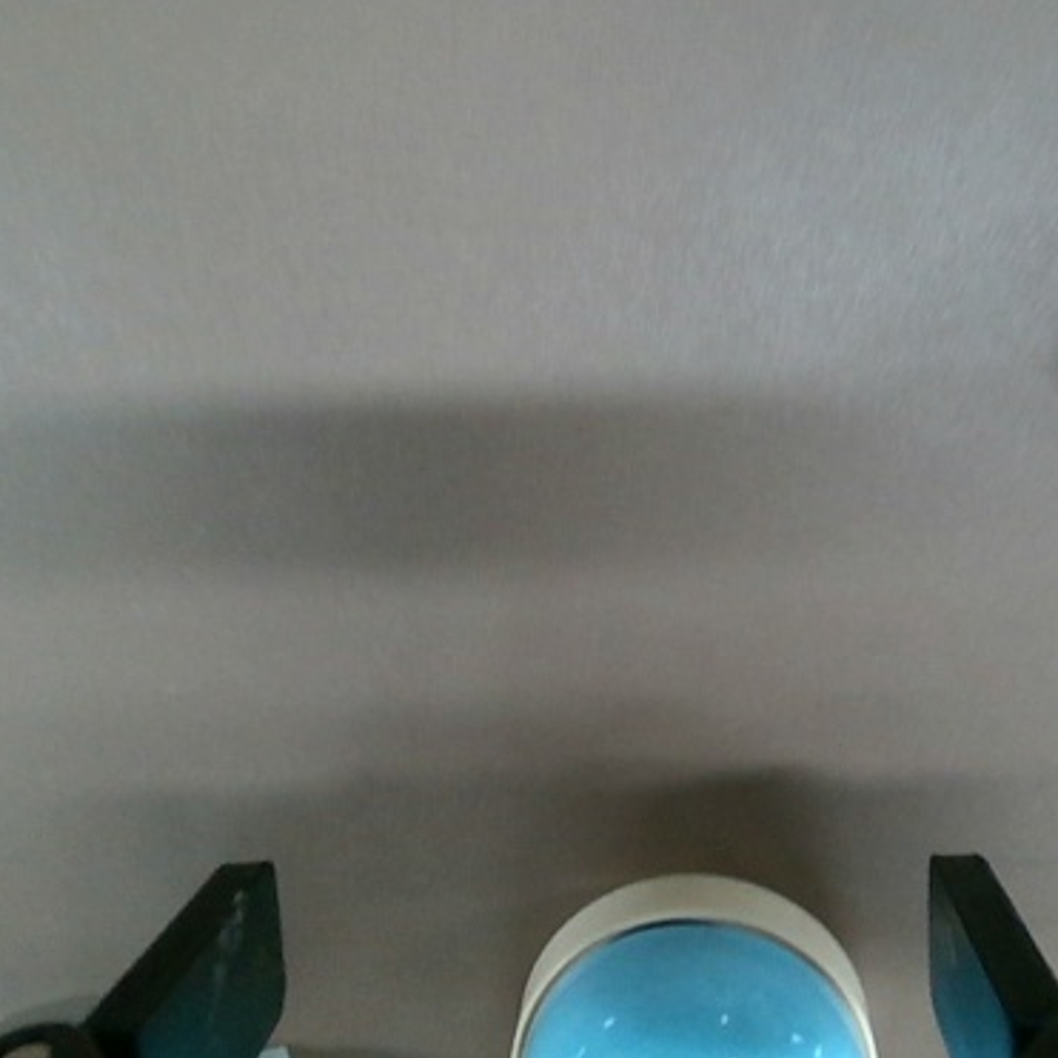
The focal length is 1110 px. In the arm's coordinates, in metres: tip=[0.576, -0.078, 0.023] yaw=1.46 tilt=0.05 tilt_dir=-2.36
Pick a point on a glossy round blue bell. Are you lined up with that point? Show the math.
Glossy round blue bell: at (691, 1022)
Going straight down, the gripper lands at: (619, 801)
Error right in the picture: about 0.013 m
Error up in the picture: about -0.024 m
Picture right, in the arm's axes = (cos(yaw), sin(yaw)) = (cos(1.46), sin(1.46)) = (0.111, 0.994)
Picture up, in the arm's axes = (-sin(yaw), cos(yaw)) = (-0.994, 0.111)
Move = error right * picture right + error up * picture up = 0.013 * (0.111, 0.994) + (-0.024) * (-0.994, 0.111) = (0.025, 0.010) m
Goal = tip + move = (0.576, -0.078) + (0.025, 0.010) = (0.601, -0.068) m
Distance to move = sqrt(0.025^2 + 0.010^2) = 0.027 m
Lined up (within 0.02 m)? 0.027 >= 0.02, so no
